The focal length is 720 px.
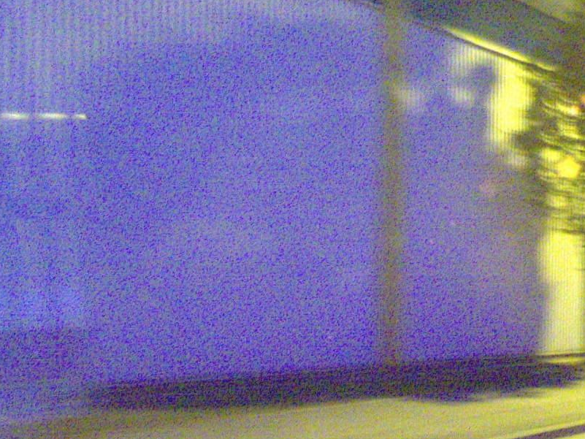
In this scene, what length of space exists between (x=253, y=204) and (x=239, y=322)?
1.65 m

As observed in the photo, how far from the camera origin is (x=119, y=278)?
9347 mm

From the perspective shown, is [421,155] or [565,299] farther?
[565,299]

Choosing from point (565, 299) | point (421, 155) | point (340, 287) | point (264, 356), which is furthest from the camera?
point (565, 299)

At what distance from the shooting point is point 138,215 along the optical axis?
957 cm

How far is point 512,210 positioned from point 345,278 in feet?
14.6

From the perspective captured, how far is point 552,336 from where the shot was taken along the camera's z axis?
14.6m

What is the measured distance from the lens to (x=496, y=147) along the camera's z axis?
13788 mm

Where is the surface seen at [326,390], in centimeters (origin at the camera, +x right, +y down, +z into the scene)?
(47, 229, 994)

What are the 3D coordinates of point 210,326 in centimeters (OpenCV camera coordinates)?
(-112, 143, 1004)

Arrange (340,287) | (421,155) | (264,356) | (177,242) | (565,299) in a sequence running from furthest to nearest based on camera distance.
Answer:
(565,299) → (421,155) → (340,287) → (264,356) → (177,242)

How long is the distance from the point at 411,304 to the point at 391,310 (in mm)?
587

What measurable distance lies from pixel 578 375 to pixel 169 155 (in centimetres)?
749

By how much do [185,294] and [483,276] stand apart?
6.15 metres

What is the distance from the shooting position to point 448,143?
42.7ft

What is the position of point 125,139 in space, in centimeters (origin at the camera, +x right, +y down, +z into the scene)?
(-208, -96, 954)

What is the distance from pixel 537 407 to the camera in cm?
870

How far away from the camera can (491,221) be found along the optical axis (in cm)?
1363

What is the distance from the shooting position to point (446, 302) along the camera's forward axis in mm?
12787

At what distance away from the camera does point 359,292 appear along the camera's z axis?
11643 millimetres

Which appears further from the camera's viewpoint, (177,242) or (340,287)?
(340,287)

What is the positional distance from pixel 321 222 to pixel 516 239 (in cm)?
484
